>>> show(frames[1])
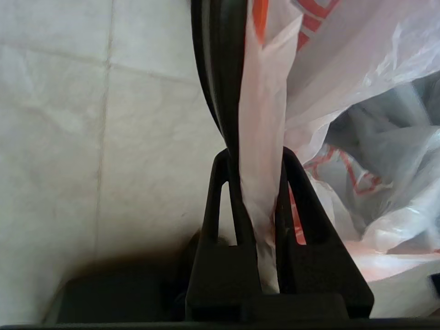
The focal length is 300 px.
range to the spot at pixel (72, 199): 19 inches
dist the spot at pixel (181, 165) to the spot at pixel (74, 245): 11 inches
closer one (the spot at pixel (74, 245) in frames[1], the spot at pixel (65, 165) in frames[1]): The spot at pixel (65, 165) in frames[1]
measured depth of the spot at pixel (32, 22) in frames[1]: 13 inches
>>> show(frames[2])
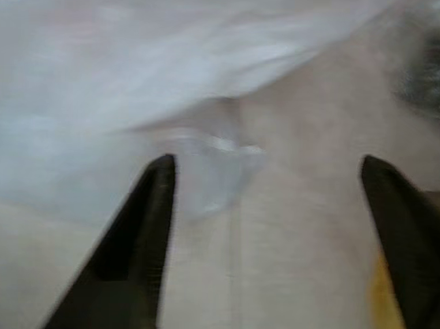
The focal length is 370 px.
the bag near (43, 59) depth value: 11 inches
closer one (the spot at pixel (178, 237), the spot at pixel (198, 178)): The spot at pixel (198, 178)
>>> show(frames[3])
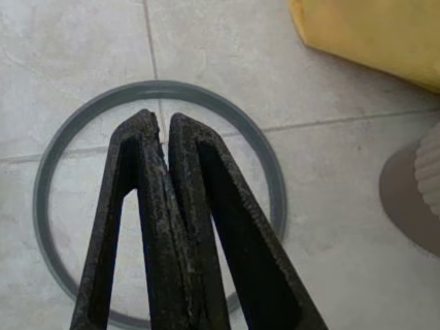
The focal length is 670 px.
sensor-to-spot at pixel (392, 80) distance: 29 inches
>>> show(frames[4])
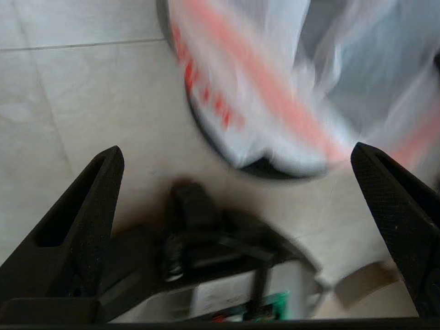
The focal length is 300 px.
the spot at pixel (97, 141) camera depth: 20 inches
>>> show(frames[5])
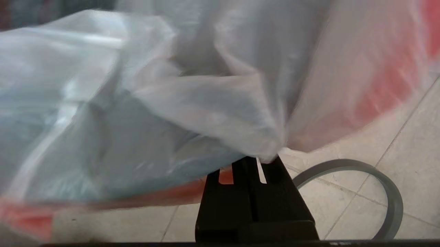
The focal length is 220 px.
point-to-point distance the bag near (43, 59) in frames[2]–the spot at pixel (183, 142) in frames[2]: 5 inches
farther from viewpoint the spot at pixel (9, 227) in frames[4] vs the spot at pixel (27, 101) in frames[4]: The spot at pixel (9, 227) in frames[4]
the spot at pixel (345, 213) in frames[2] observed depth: 16 inches
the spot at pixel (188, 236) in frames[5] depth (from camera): 17 inches
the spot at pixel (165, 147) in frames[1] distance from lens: 18 inches
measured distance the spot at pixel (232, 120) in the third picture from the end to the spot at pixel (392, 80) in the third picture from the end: 7 inches
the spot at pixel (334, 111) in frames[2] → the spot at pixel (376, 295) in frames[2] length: 8 inches
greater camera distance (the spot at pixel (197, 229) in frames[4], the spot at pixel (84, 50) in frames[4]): The spot at pixel (197, 229) in frames[4]
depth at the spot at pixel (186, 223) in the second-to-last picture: 20 inches
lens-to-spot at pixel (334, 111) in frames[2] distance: 16 inches
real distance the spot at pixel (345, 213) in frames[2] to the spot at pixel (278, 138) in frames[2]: 5 inches
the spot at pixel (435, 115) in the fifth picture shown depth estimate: 15 inches
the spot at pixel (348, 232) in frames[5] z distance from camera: 17 inches
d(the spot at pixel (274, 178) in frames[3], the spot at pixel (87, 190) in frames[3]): 8 inches
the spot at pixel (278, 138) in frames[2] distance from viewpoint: 16 inches
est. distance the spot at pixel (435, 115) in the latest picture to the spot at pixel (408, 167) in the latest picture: 4 inches
